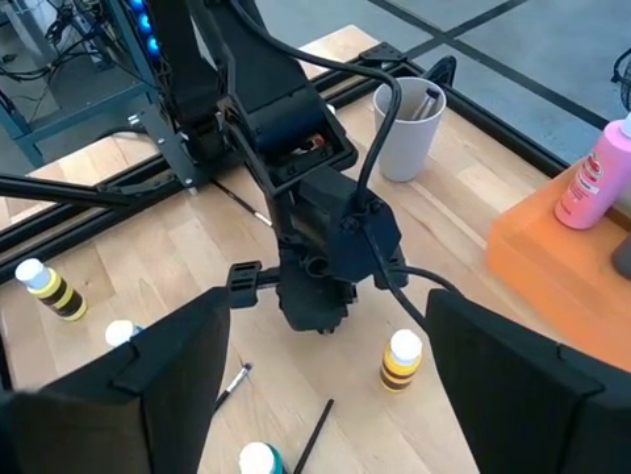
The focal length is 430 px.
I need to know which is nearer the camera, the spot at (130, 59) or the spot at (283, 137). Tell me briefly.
The spot at (283, 137) is closer.
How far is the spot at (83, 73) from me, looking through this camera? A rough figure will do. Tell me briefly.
It's 187 cm away.
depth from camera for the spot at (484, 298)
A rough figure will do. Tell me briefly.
Close to 51 cm.
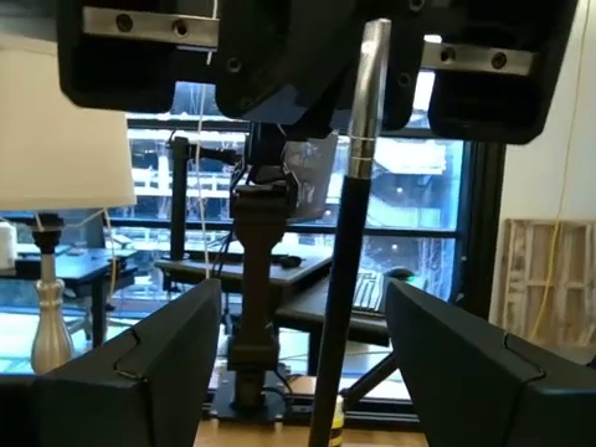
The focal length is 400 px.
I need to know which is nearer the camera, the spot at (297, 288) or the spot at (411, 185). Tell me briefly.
The spot at (297, 288) is closer.
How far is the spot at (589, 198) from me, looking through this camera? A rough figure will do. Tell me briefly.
It's 319 cm away.
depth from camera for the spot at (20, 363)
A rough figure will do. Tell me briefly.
Close to 246 cm.
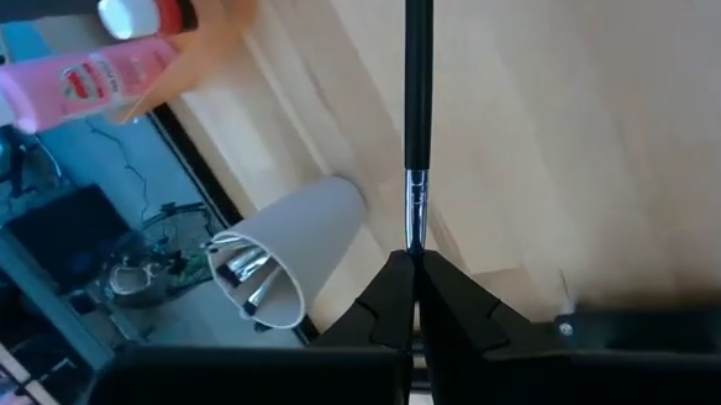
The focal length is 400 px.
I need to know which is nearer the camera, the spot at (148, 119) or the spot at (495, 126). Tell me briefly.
The spot at (495, 126) is closer.
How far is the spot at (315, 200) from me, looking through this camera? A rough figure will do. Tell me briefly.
It's 32 cm away.
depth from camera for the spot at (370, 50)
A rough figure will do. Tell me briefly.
Close to 29 cm.
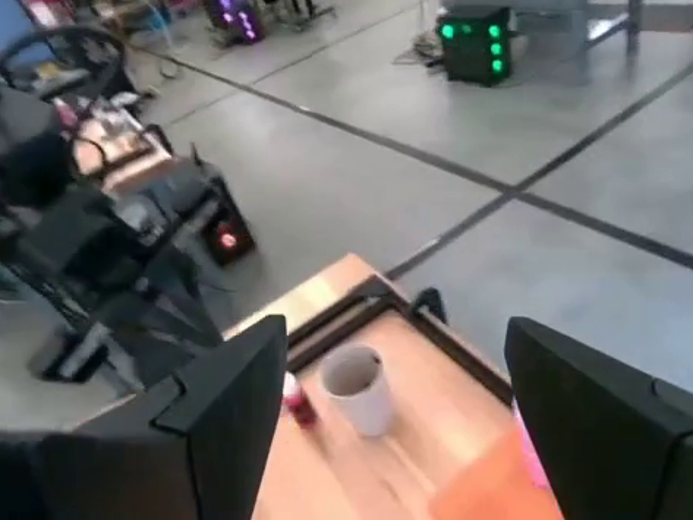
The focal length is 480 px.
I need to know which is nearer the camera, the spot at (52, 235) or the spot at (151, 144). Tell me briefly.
The spot at (52, 235) is closer.
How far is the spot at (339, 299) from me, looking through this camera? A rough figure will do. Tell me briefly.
It's 90 cm away.
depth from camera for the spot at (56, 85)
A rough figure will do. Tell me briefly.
Close to 252 cm.
